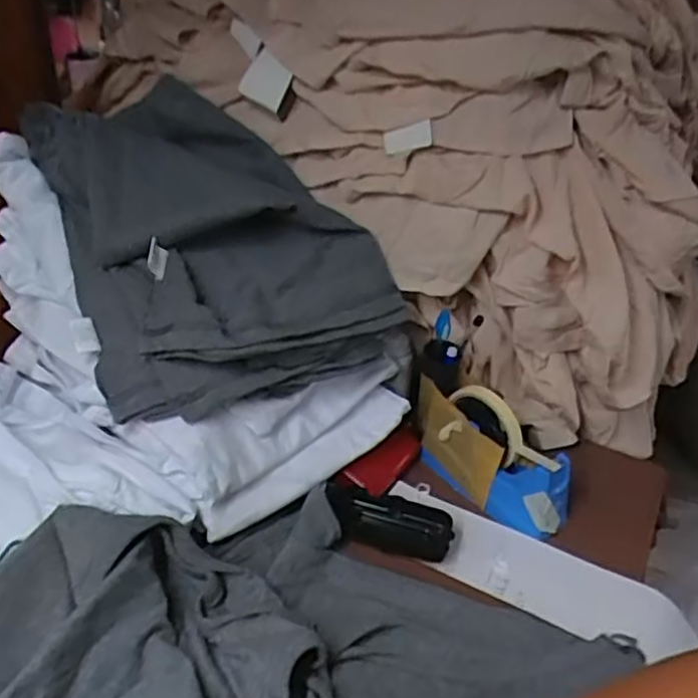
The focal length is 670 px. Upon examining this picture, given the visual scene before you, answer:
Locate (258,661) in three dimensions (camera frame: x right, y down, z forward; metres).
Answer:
(-0.064, 0.221, 0.473)

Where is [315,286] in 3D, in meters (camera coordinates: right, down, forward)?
(-0.031, -0.059, 0.629)

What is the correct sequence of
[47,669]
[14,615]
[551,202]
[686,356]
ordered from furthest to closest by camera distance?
[686,356], [551,202], [14,615], [47,669]

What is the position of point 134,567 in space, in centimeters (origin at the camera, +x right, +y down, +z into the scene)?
(-16.4, 16.7, 51.0)

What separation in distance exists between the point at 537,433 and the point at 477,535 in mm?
154

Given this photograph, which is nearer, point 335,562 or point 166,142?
point 335,562

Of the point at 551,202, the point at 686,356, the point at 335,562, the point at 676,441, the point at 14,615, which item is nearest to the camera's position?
the point at 14,615

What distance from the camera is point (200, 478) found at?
571 millimetres

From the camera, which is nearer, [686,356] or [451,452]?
[451,452]

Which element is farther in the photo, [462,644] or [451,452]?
[451,452]

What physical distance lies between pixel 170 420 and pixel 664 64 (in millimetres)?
601

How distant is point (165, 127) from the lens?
0.65 metres

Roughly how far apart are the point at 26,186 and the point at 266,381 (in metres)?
0.33

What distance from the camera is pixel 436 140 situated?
636mm

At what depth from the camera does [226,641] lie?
1.642 feet

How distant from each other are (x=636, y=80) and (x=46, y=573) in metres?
0.69

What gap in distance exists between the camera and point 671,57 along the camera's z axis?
67.5 centimetres

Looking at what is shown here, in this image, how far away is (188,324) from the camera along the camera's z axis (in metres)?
0.58

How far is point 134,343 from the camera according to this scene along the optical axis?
59.5cm

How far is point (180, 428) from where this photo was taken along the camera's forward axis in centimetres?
58.7

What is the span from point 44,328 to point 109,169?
17.7cm

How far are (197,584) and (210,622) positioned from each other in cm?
3.5

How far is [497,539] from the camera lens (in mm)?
626
